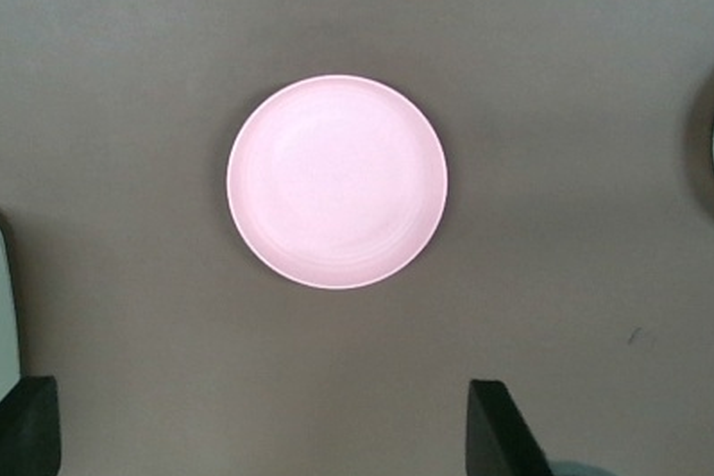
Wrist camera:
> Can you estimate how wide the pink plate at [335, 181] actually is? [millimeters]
198mm.
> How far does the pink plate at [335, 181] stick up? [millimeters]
16mm.
